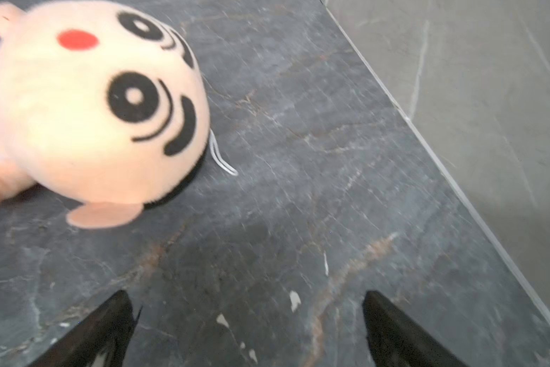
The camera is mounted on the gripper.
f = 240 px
Up or down, going by the wrist camera, to point the end effector at the plush doll near (x=72, y=100)? -> up
Looking at this photo, what's the depth of the plush doll near (x=72, y=100)? No need to be exact. Don't use digits. -> ten centimetres
The plush doll near (x=72, y=100) - right of the hand or not? -> no
